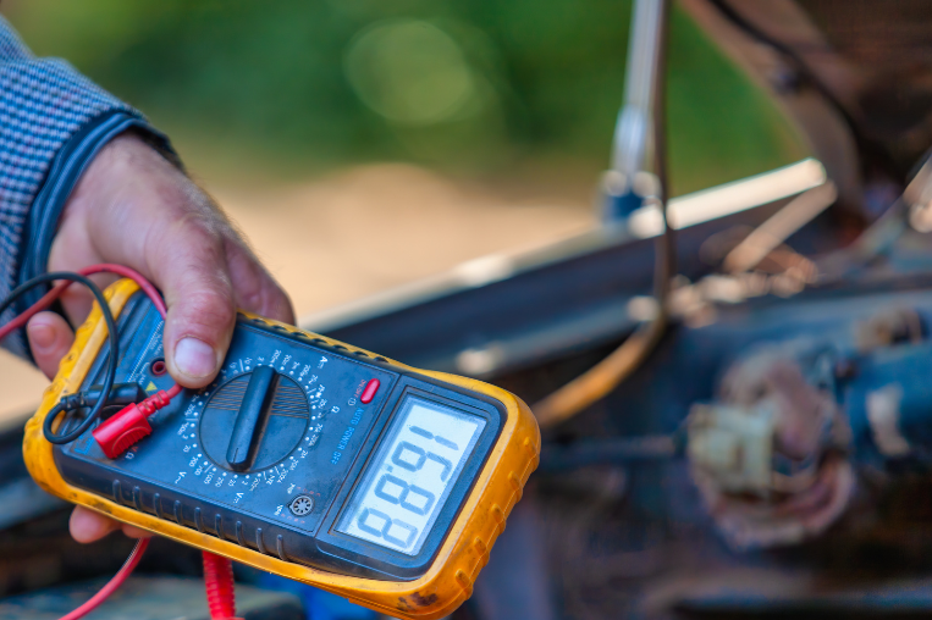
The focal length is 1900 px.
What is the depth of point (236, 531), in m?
0.771
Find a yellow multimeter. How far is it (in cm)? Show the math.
Location: (302, 460)
Edge pixels: (43, 404), (512, 505)
Size in pixels = sqrt((512 - 43)**2 + (505 - 404)**2) = 480 px
True size ~ 19.5 cm
Distance from the camera = focal length * true size / size in pixels = 1900 * 19.5 / 480 = 77.2 cm
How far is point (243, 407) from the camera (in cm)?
78.6
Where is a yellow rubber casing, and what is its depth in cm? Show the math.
Location: (362, 591)
Edge pixels: (28, 422), (501, 531)
Size in pixels = sqrt((501 - 28)**2 + (531 - 422)**2) = 485 px
True size ~ 18.8 cm
Distance from the camera = focal length * true size / size in pixels = 1900 * 18.8 / 485 = 73.6 cm
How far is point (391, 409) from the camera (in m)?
0.767
